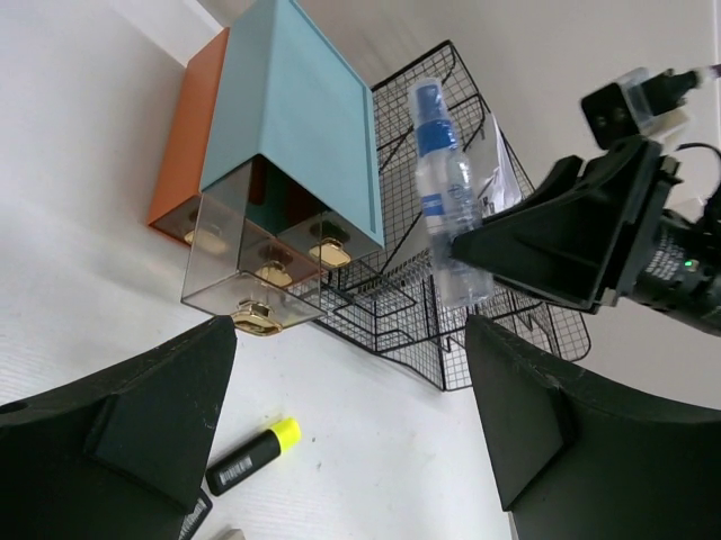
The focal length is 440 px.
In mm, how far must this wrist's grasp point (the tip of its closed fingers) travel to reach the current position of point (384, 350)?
480

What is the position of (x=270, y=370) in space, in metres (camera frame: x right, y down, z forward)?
(-0.095, 0.097, 0.453)

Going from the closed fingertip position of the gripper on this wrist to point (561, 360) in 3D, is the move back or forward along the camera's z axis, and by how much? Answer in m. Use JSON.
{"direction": "back", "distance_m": 0.051}

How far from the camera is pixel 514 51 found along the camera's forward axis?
2.082 ft

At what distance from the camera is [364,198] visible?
431 millimetres

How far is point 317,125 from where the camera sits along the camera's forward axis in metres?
0.397

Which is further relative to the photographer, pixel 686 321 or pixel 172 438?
pixel 686 321

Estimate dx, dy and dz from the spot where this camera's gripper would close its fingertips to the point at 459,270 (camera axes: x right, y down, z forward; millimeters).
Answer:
(59, -19, 98)

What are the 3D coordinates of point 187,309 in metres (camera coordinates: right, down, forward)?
(-0.158, 0.030, 0.394)

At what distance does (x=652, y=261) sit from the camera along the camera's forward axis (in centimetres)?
25.6

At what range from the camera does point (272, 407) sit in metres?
0.438

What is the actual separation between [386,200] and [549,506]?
0.560m

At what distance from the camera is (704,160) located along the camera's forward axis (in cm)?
81.2

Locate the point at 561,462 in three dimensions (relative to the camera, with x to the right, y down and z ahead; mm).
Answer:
(35, 33, 77)

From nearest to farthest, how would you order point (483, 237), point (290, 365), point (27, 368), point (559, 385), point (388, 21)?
point (559, 385) < point (483, 237) < point (27, 368) < point (290, 365) < point (388, 21)

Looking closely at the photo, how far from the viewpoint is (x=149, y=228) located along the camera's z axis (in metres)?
0.386

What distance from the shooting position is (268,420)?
429 millimetres

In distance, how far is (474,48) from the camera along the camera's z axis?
0.633 meters

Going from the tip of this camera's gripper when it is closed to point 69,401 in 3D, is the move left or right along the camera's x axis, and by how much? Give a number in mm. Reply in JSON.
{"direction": "left", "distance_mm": 46}

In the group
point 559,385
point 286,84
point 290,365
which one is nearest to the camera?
point 559,385

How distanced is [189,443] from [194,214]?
29.4 cm

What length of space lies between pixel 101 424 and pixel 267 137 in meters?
0.281

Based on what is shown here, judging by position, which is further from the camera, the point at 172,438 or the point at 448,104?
the point at 448,104

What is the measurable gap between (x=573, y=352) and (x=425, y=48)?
65.2 centimetres

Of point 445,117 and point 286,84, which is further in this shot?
point 286,84

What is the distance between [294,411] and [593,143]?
0.685 m

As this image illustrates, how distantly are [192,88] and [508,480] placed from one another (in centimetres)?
46.8
